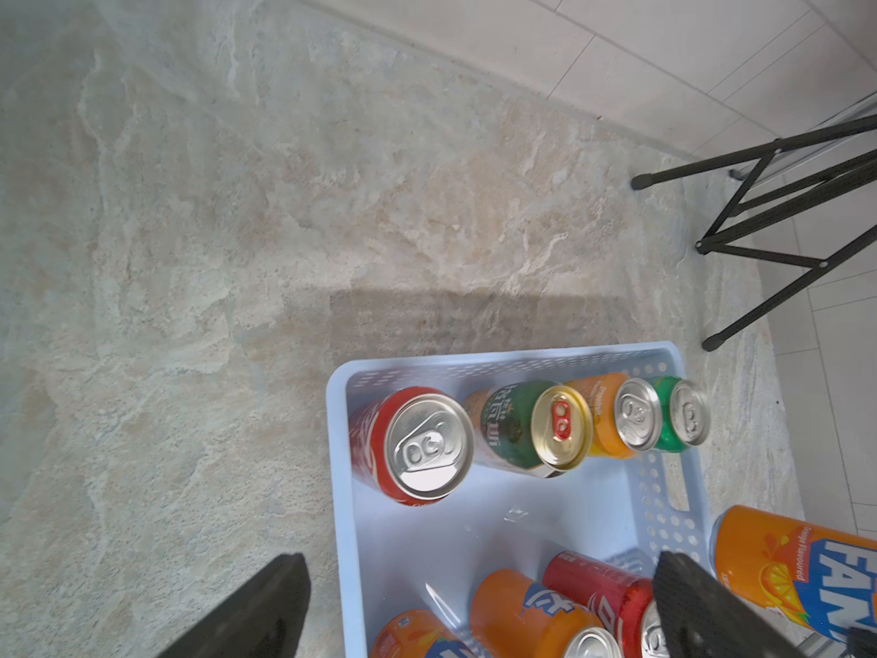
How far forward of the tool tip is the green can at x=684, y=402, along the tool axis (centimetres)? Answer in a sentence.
The forward distance from the fingertips along the tool axis to the green can at x=684, y=402 is 20.5 centimetres.
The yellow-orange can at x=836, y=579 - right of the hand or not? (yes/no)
yes
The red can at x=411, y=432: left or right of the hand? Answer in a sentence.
Compared with the jaws, the red can at x=411, y=432 is off to the left.
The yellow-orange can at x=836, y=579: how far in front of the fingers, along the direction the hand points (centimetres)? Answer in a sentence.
Along the tool axis, the yellow-orange can at x=836, y=579 sits beyond the tool tip by 9.2 centimetres.
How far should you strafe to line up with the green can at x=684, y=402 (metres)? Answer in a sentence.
Lining my fingers up with the green can at x=684, y=402 takes a sideways move of 0.172 metres right.
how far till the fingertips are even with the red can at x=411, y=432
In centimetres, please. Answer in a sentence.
Counting only the direction the gripper points, the red can at x=411, y=432 is ahead of the jaw tips by 10.1 centimetres.
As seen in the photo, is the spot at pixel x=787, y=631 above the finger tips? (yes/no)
No.
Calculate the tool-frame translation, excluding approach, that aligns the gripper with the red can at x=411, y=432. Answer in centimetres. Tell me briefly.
It's 3.9 centimetres left and 4.0 centimetres down.
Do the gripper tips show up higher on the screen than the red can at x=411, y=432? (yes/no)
No.
